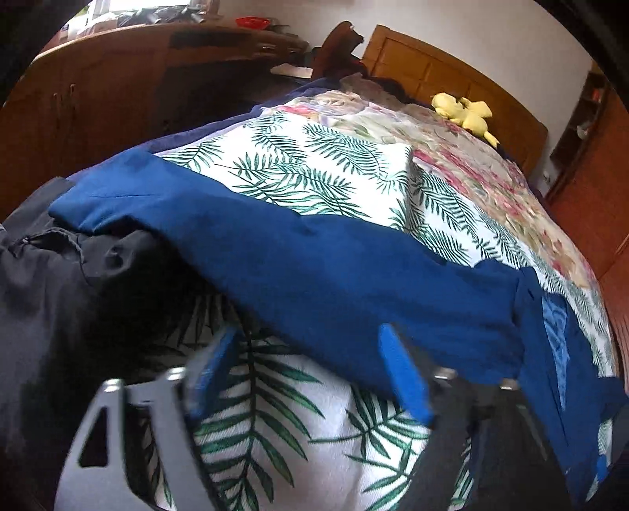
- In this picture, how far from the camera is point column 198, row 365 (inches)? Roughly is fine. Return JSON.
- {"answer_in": 3}
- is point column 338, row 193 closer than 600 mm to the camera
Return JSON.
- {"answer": true}
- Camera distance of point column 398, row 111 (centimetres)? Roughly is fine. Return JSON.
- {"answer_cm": 93}
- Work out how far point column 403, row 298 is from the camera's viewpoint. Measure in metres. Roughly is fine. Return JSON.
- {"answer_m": 0.14}
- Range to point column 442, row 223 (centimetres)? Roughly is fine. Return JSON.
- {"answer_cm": 28}
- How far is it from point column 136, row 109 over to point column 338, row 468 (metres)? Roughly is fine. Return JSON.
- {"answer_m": 0.91}
